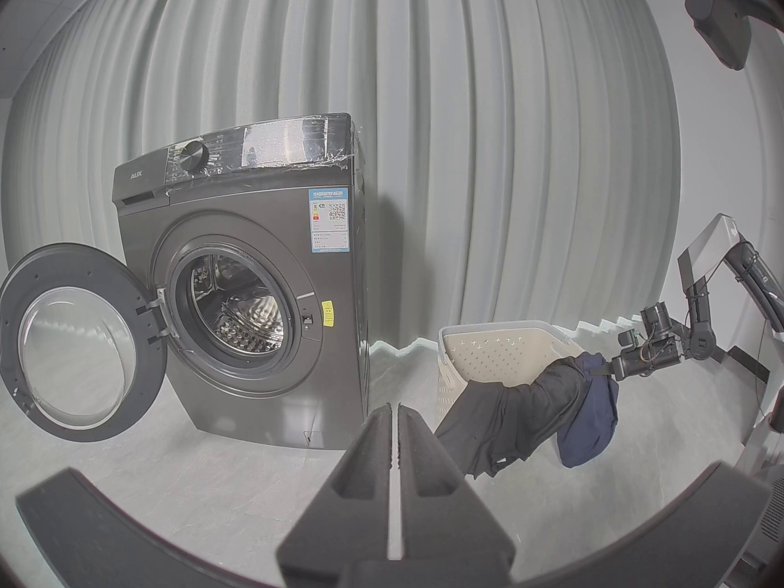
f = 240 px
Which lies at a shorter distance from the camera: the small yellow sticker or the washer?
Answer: small yellow sticker
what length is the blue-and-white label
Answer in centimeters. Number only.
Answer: 11.3
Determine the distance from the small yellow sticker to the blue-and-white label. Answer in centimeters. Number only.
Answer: 17.9
